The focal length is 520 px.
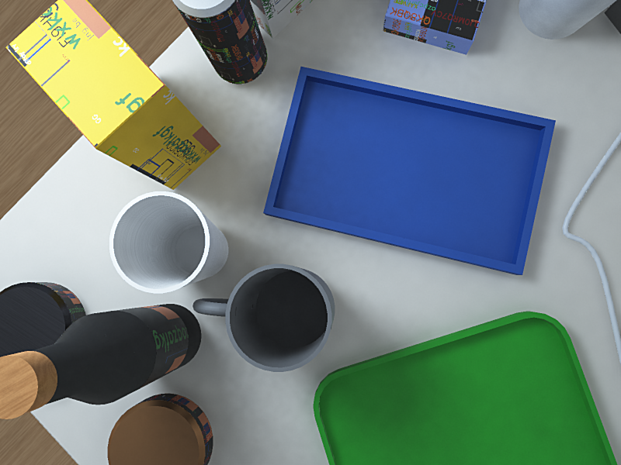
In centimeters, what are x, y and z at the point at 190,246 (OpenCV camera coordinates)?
(-11.2, 1.3, 48.1)

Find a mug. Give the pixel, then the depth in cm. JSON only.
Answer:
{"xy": [275, 316], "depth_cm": 47.0}

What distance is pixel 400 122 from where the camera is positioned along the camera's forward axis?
48.0cm

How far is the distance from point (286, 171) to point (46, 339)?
25.8 centimetres

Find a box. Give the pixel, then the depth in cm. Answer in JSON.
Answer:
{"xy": [112, 93], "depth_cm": 34.0}

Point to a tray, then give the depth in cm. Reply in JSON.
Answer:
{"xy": [411, 170], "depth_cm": 47.5}

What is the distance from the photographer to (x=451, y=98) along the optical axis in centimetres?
48.2

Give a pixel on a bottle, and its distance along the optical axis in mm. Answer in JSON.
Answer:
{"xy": [100, 358], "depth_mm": 307}

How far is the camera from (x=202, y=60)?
0.502 m

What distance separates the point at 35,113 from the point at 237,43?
115.6 centimetres

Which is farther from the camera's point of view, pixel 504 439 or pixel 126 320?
pixel 504 439

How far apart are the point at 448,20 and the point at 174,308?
35.2 centimetres

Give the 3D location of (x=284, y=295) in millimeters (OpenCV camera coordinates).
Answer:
(-24, 58, 471)

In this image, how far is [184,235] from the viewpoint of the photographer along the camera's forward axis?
48.2 centimetres

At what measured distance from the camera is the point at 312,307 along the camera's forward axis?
468mm

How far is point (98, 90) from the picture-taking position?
340 millimetres

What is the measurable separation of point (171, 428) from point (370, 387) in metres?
0.174

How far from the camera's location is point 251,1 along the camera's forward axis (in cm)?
45.5

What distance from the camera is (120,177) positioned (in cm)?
49.6

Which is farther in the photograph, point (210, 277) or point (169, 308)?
point (210, 277)

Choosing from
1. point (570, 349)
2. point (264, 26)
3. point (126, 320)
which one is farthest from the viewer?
point (264, 26)
